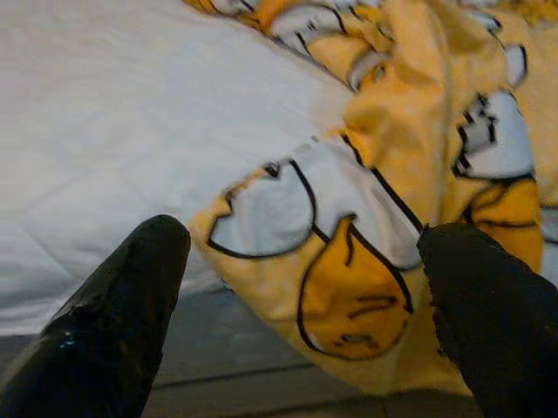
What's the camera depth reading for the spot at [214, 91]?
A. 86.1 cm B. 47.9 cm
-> B. 47.9 cm
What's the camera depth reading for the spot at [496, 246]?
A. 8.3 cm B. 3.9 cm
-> A. 8.3 cm
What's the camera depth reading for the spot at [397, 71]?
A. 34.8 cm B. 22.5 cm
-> A. 34.8 cm
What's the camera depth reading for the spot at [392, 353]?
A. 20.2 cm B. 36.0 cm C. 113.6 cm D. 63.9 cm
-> B. 36.0 cm
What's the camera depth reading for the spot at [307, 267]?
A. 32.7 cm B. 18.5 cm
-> A. 32.7 cm
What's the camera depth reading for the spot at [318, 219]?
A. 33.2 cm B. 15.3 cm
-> A. 33.2 cm
